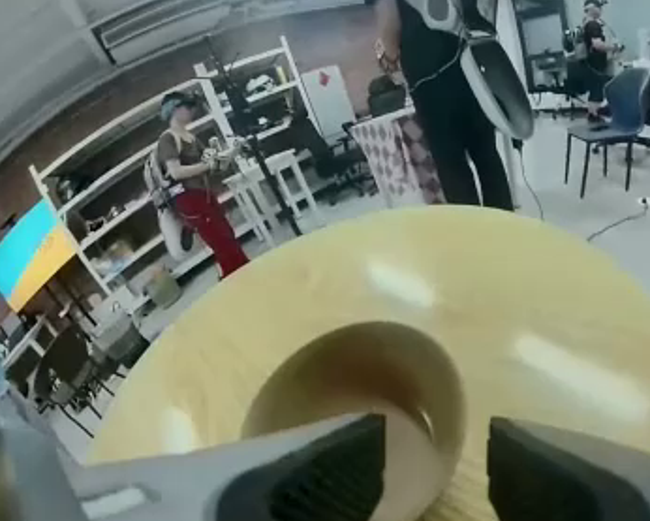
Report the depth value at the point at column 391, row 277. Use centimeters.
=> Approx. 28.7 centimeters
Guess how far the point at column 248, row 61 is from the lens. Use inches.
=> Approx. 118.0 inches
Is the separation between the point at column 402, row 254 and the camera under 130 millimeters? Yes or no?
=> No
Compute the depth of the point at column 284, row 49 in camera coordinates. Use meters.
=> Approx. 3.047 meters
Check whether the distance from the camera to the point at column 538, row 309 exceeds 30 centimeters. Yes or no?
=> No
